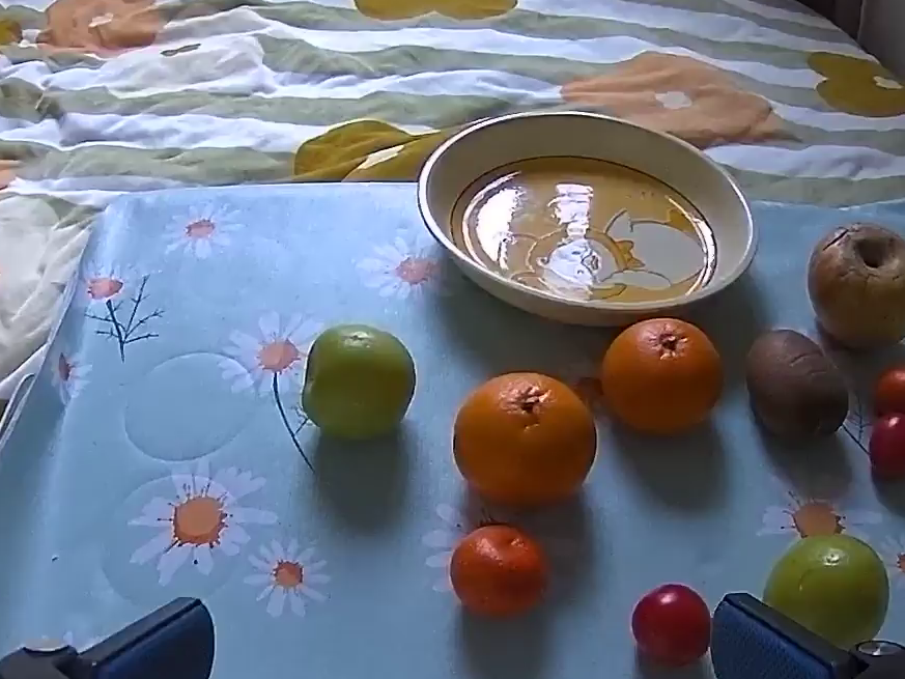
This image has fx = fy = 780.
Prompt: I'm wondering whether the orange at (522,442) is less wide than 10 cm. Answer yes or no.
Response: Yes.

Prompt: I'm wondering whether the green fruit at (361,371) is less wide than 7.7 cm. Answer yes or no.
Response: Yes.

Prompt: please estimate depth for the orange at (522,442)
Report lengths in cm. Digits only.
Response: 31.1

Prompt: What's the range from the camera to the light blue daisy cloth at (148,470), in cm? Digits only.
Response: 34.9

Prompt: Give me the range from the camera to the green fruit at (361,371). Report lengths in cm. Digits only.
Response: 33.5

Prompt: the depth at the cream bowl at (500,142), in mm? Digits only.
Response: 487

